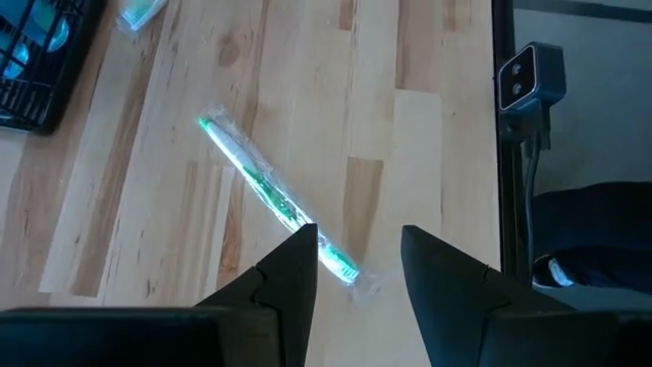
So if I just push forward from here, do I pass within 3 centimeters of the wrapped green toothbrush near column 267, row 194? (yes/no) no
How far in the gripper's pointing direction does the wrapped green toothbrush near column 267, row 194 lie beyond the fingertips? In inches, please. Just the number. 6
